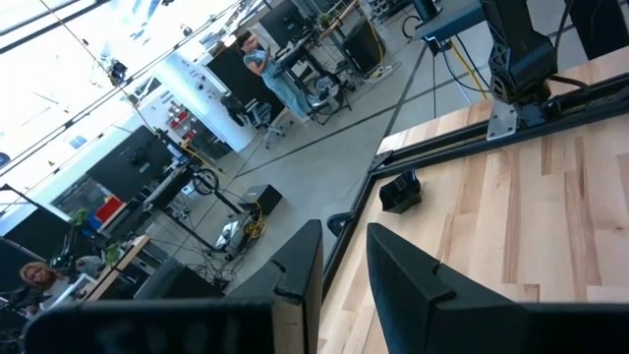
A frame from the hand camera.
Question: How far away does pixel <142, 192> sit from the point where this was shot, in m? Roughly is fine. Just the number.
Answer: 2.9

Question: At what distance from the camera does pixel <314, 18> appear, in m? Roughly is fine. Just the number.
Answer: 4.2

Question: What's the depth to pixel <227, 82>, in m? Roughly is fine. Just the number.
Answer: 4.7

Question: Give me the depth of pixel <90, 292>. (Unit: m) Roughly is fine. Just the number.
Answer: 2.3

Question: Find the real distance, not the image one, between pixel <314, 18> and pixel <145, 269>. (Unit: m) Roughly is fine. Just the number.
Answer: 3.5

